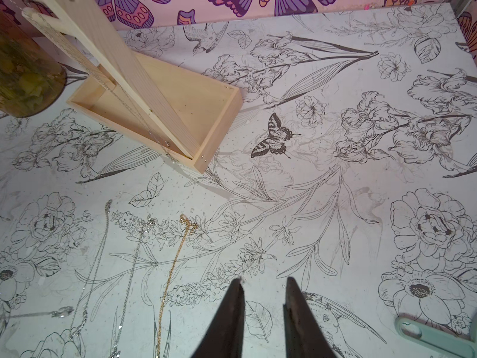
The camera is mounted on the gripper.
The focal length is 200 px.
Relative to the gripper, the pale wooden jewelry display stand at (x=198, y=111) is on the left.
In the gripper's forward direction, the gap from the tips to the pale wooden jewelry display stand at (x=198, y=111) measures 33.5 cm.
